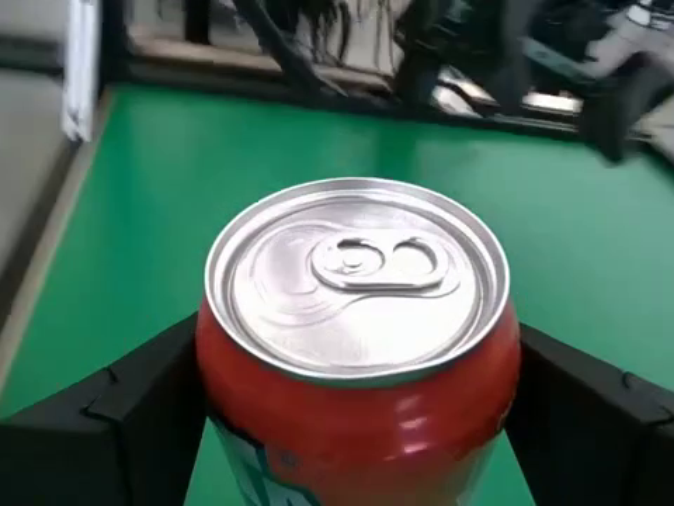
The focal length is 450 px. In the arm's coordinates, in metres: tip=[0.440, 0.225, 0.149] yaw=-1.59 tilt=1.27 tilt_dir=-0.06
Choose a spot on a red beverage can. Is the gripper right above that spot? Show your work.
Red beverage can: pixel (355, 316)
Spot straight below the gripper: (353, 331)
Gap right in the picture ≈ -0.007 m
Gap up in the picture ≈ -0.021 m, after correcting for the viewing angle (in raw pixels, the point is above the landing spot)
Picture right, in the arm's axes = (cos(yaw), sin(yaw)) = (cos(-1.59), sin(-1.59)) = (-0.019, -1.000)
Picture up, in the arm's axes = (-sin(yaw), cos(yaw)) = (1.000, -0.019)
Move = gap right * picture right + gap up * picture up = -0.007 * (-0.019, -1.000) + (-0.021) * (1.000, -0.019) = (-0.021, 0.007) m
Target = tip + move = (0.440, 0.225) + (-0.021, 0.007) = (0.419, 0.232) m
Length of the move = sqrt((-0.021)^2 + 0.007^2) = 0.022 m
Lined up (within 0.02 m)? 0.022 >= 0.02, so no
